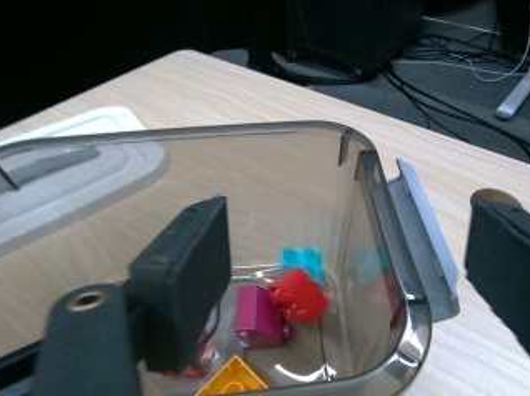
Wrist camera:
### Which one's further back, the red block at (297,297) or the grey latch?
red block

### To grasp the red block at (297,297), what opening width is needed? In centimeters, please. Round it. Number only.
3

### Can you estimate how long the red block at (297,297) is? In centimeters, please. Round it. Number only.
4

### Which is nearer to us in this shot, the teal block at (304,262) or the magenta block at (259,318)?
magenta block

